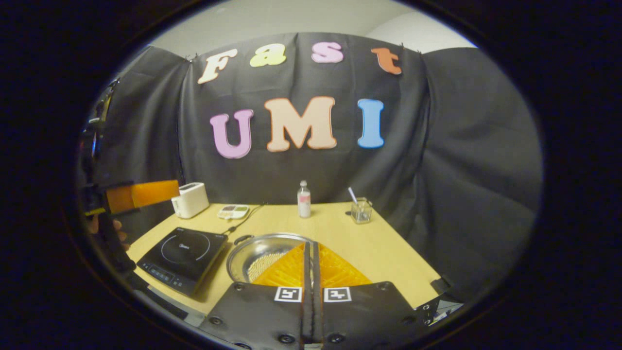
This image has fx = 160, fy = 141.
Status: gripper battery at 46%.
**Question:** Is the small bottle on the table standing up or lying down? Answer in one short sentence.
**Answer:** The bottle is standing upright.

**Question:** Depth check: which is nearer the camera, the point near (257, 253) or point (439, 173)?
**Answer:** the point near (257, 253)

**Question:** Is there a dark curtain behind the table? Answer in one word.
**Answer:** Yes

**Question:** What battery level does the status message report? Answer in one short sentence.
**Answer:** The gripper battery is at 46%.

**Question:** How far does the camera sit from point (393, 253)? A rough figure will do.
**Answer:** About 0.43 metres from the camera.

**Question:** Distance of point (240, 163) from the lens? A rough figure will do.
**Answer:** Maybe 0.81 metres.

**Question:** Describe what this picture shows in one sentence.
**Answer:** A fisheye view shows a gripper with orange fingers over a light wooden table holding a black cooktop, a metal bowl, a small bottle and other items, with colourful letters on a black curtain behind.

